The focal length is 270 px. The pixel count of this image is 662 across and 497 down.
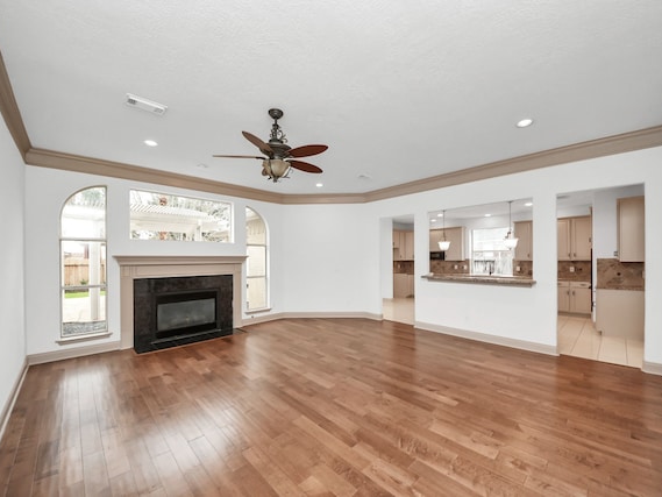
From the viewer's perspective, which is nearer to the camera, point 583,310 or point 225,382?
point 225,382

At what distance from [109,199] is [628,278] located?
28.6 feet

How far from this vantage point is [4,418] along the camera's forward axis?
2.30 m

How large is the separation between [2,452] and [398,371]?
3.58m

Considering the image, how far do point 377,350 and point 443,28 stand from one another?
12.5 ft

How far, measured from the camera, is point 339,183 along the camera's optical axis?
5.42m

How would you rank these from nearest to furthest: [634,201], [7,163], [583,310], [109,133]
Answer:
[7,163]
[109,133]
[634,201]
[583,310]

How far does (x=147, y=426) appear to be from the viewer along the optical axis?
7.57ft

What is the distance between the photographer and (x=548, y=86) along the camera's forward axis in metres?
2.41

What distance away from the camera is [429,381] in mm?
3175

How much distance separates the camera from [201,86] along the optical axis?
2.32 m

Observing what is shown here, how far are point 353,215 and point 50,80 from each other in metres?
5.09

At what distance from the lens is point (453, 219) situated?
9199 mm

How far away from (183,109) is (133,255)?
281cm

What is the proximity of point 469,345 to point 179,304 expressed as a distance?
4.99 metres

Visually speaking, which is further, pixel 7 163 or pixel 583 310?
pixel 583 310

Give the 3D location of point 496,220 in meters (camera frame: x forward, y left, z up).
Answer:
(8.58, -5.07, 0.85)

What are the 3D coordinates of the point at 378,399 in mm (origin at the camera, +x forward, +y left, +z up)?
(2741, -468, -1508)

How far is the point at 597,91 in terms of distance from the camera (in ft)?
8.22

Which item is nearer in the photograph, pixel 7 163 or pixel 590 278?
pixel 7 163

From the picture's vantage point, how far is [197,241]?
516 centimetres

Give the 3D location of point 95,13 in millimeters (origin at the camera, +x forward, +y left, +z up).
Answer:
(1609, 1404, 1398)

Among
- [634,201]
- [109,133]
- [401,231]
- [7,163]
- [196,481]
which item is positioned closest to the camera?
[196,481]
